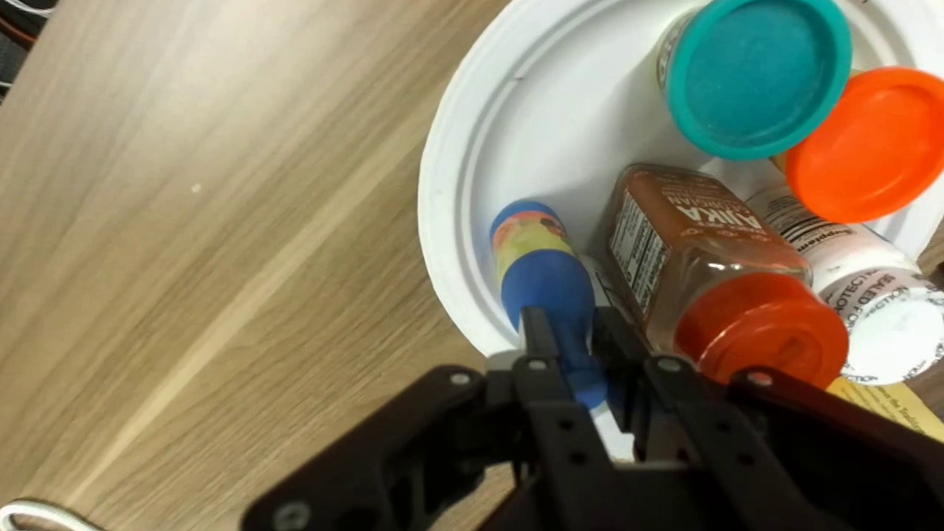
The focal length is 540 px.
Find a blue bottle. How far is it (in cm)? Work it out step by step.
Pixel: (546, 277)
Edges: (506, 313), (594, 298)
Span in pixels = sqrt((594 - 506)**2 + (313 - 298)**2) = 89 px
Physical span ~ 3.0 cm
Depth = focal length * physical span / span in pixels = 540 * 3.0 / 89 = 18.2 cm
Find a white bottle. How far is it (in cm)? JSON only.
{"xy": [873, 295], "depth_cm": 17.0}
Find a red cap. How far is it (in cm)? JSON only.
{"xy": [765, 327], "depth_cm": 14.4}
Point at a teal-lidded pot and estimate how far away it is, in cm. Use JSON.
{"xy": [760, 77], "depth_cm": 16.2}
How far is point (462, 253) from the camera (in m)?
0.236
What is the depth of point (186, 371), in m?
0.289
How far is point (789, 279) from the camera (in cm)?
15.1
